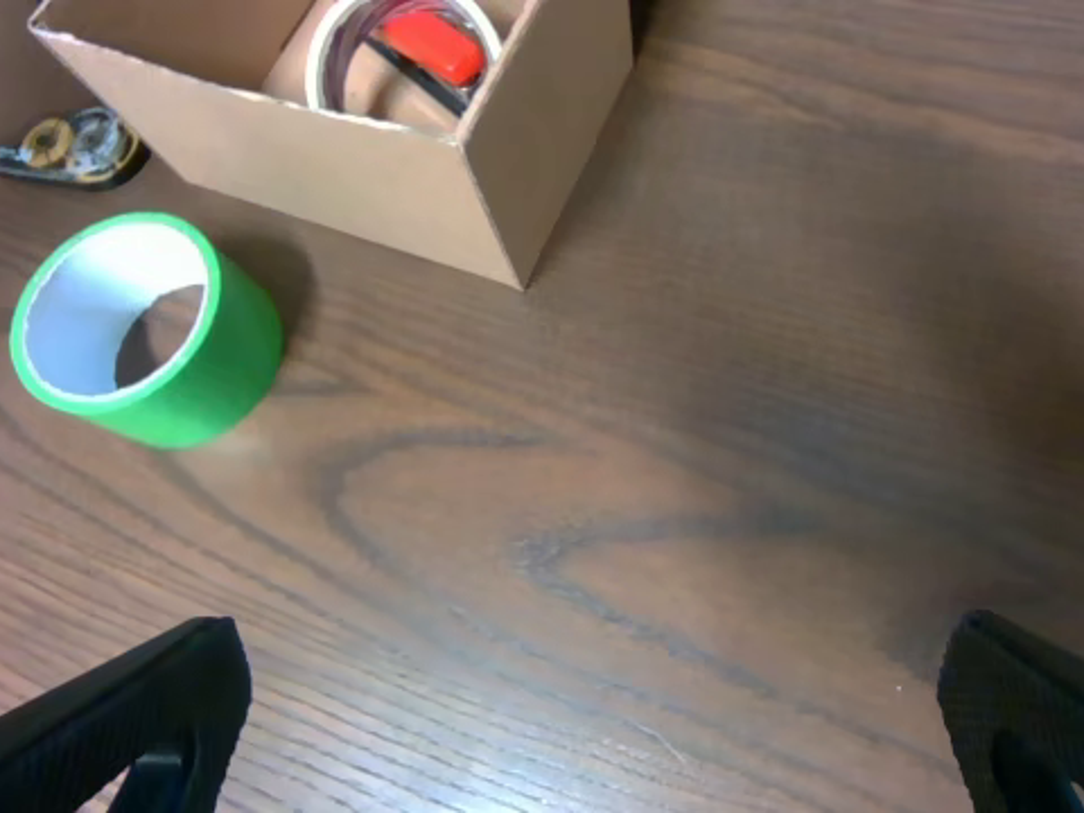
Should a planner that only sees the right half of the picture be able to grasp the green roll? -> no
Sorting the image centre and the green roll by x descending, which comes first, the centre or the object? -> the centre
